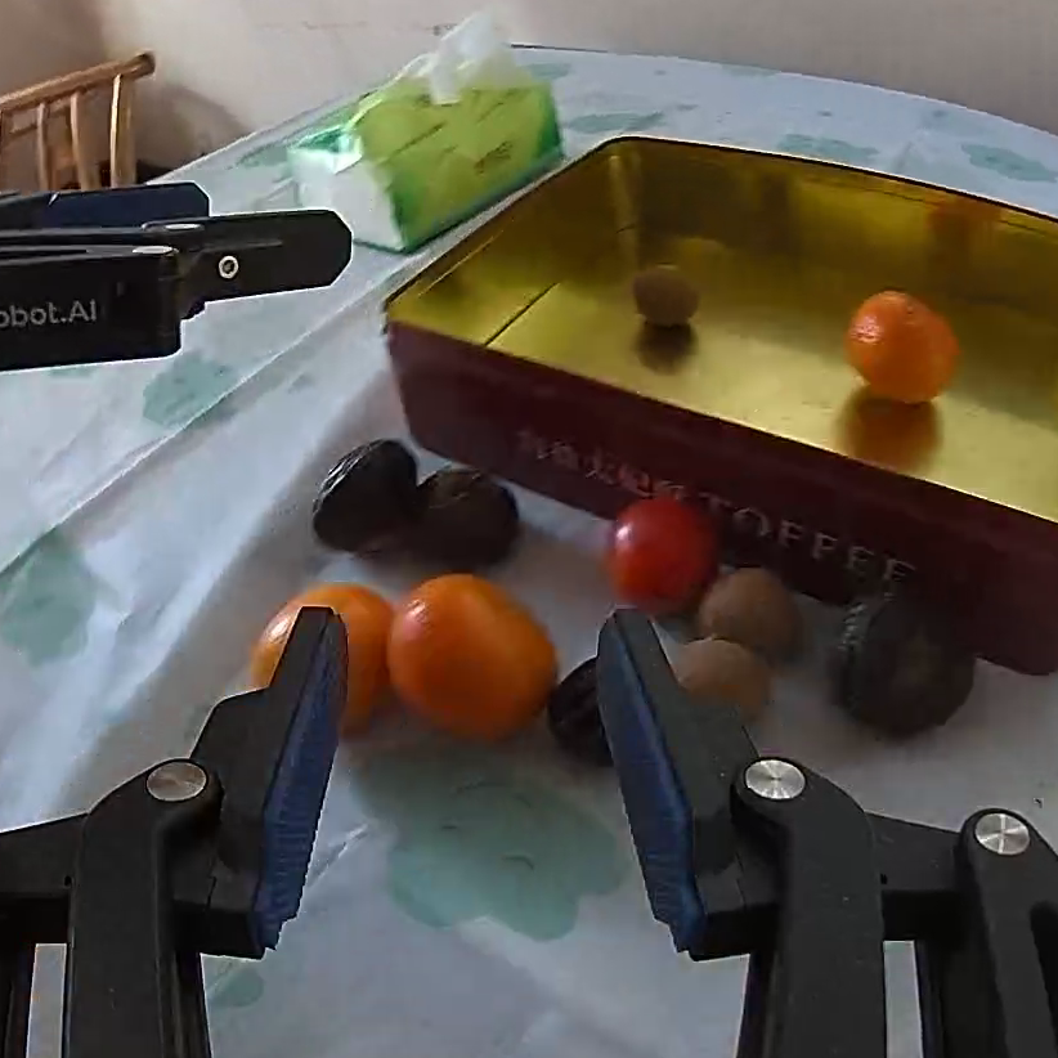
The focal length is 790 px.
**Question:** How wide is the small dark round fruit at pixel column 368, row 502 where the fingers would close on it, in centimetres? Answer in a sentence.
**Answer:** The physical width of the small dark round fruit at pixel column 368, row 502 comes out to 3.0 centimetres.

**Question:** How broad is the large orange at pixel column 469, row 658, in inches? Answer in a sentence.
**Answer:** The physical width of the large orange at pixel column 469, row 658 comes out to 1.6 inches.

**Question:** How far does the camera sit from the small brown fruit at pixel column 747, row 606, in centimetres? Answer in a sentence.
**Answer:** The distance between the lens and the small brown fruit at pixel column 747, row 606 is 18.0 centimetres.

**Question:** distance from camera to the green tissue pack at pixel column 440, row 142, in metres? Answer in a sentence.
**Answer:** From the viewpoint of this photo, the green tissue pack at pixel column 440, row 142 is 0.389 metres away.

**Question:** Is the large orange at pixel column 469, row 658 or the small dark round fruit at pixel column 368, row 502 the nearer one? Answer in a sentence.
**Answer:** Looking at the large orange at pixel column 469, row 658 and the small dark round fruit at pixel column 368, row 502, the camera sits closer to the large orange.

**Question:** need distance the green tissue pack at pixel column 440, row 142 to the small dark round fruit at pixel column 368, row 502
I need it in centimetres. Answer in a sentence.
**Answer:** The green tissue pack at pixel column 440, row 142 and the small dark round fruit at pixel column 368, row 502 are 23.3 centimetres apart.

